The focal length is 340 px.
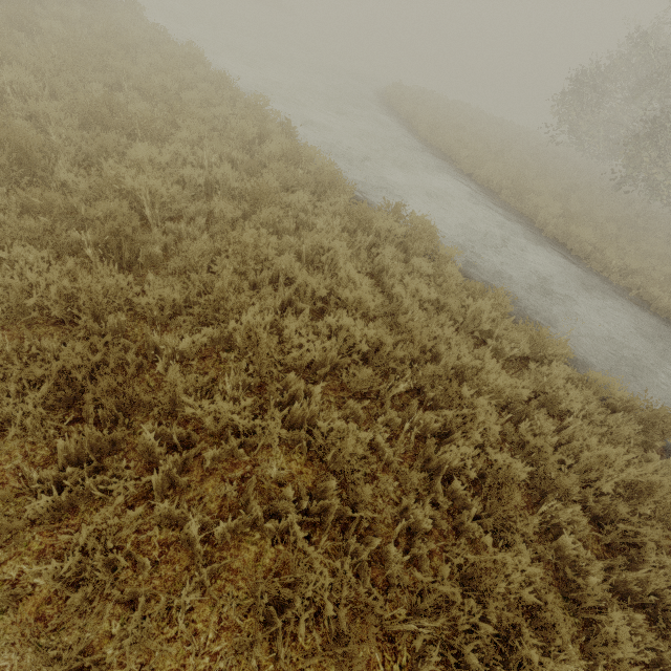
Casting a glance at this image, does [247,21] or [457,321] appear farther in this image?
[247,21]

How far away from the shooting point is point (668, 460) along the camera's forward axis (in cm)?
477

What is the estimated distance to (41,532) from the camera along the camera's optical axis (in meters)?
2.35

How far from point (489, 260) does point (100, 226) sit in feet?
26.3

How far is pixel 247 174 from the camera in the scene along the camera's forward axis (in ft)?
21.9

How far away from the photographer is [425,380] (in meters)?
4.12

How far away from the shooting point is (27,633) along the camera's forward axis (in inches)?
72.3

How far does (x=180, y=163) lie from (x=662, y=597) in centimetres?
841

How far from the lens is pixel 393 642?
2557 mm

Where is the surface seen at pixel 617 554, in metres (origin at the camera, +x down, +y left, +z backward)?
(2.40, -3.09, -3.69)

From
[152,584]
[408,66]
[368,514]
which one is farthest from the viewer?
[408,66]

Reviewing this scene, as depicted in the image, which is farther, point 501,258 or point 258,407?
point 501,258

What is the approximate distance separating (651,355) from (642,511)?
5696 mm

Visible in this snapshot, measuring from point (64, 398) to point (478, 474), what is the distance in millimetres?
4162

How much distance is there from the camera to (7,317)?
320 centimetres

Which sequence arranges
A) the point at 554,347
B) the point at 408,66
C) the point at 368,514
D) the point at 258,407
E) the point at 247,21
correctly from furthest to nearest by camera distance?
1. the point at 408,66
2. the point at 247,21
3. the point at 554,347
4. the point at 258,407
5. the point at 368,514

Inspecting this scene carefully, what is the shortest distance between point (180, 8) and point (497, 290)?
27627 millimetres

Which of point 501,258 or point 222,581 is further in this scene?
point 501,258

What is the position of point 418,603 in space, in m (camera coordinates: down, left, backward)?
(2.10, -0.65, -2.63)

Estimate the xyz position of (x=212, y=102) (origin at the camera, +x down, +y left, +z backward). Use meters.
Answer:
(-5.86, 3.09, -8.42)

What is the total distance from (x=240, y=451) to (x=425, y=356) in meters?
2.50

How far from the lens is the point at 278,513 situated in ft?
9.37
